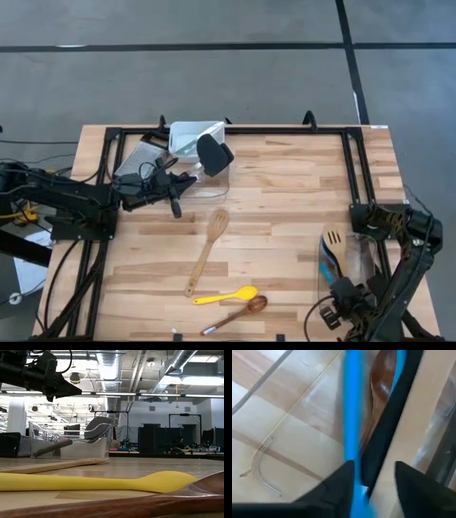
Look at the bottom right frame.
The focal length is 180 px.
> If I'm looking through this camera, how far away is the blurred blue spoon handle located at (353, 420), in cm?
17.1
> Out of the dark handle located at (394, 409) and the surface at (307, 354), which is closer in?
dark handle located at (394, 409)
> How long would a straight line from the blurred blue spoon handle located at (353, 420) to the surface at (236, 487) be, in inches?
4.9
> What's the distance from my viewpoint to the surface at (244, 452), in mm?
170
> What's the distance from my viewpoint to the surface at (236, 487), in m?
0.169
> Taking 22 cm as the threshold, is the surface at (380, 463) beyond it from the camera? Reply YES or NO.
NO
